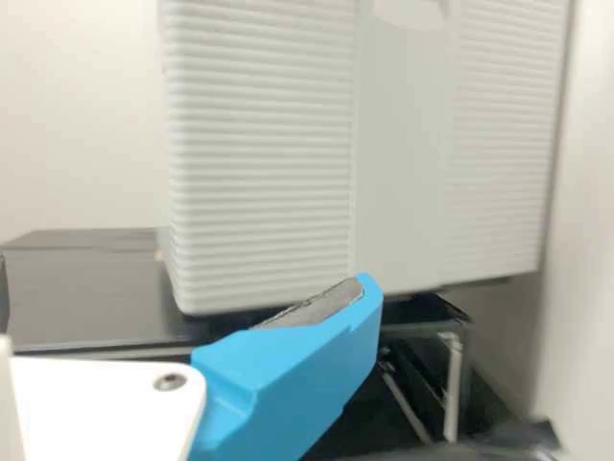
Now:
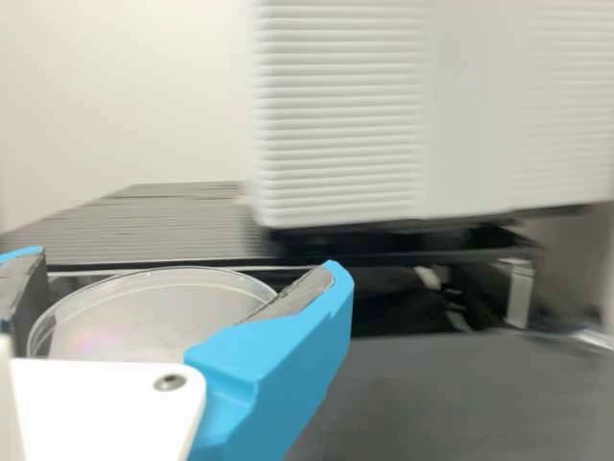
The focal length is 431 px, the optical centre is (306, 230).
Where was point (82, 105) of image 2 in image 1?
out of view
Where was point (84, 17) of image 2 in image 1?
out of view
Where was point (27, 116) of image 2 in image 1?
out of view
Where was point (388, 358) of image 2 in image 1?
out of view
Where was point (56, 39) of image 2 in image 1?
out of view
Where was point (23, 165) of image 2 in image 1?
out of view
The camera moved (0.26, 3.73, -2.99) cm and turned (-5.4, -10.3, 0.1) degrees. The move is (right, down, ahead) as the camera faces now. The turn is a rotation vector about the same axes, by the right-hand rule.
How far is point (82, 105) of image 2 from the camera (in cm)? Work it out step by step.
Match in image 1: out of view, so can't triangulate
Depth ≈ 97.7 cm
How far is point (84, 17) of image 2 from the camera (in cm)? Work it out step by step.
Match in image 1: out of view, so can't triangulate
Depth ≈ 92.9 cm
